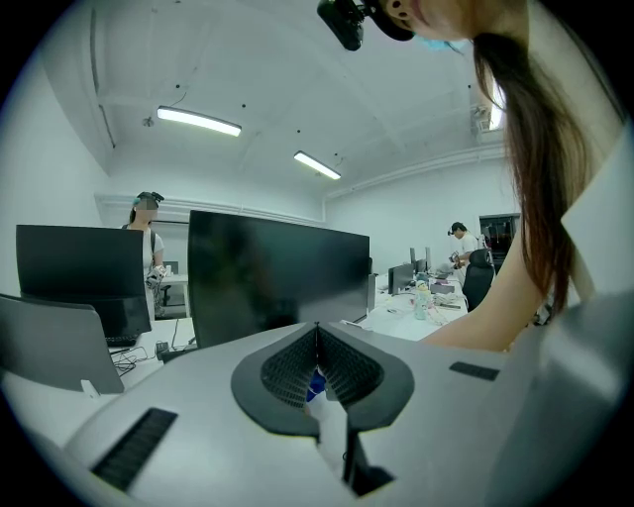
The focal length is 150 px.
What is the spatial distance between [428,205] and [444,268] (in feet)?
4.301

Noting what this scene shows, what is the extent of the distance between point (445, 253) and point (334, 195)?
3112 millimetres

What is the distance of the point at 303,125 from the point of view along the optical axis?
224.1 centimetres

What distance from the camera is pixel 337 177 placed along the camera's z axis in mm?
3031

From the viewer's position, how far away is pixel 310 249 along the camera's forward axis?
0.401 m

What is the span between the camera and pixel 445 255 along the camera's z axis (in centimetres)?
238.4

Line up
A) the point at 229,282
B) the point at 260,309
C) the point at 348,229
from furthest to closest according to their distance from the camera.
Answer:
1. the point at 348,229
2. the point at 260,309
3. the point at 229,282

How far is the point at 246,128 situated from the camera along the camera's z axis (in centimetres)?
207.7

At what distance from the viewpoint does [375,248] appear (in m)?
3.437

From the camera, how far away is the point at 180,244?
2463mm

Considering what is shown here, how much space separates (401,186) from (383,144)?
1.012 meters

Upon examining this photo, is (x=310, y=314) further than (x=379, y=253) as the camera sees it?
No

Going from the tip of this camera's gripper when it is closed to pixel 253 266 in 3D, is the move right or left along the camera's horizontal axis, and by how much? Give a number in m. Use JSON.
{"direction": "left", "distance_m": 0.137}

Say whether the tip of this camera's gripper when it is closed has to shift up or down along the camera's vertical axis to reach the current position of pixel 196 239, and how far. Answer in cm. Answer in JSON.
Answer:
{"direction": "up", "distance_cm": 7.2}

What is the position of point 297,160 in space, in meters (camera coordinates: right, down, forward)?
(-0.414, -2.104, 3.219)

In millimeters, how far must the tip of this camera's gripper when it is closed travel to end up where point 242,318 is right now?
247

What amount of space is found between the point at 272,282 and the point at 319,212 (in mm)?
4209

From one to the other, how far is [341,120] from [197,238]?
3.033 m

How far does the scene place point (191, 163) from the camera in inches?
89.06

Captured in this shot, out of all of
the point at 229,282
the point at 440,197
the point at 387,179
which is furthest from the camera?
the point at 387,179

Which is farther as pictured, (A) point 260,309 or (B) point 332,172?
(B) point 332,172

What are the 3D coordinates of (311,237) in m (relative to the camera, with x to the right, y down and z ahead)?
(-0.010, -0.035, 0.405)

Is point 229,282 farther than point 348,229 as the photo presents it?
No

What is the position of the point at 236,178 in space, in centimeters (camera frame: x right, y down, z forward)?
(-173.6, -157.0, 289.5)

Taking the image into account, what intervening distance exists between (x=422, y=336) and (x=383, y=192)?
3.434 meters

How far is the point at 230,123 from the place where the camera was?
1.495 meters

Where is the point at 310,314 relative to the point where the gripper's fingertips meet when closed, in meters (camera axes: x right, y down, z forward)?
(-0.021, 0.128, 0.290)
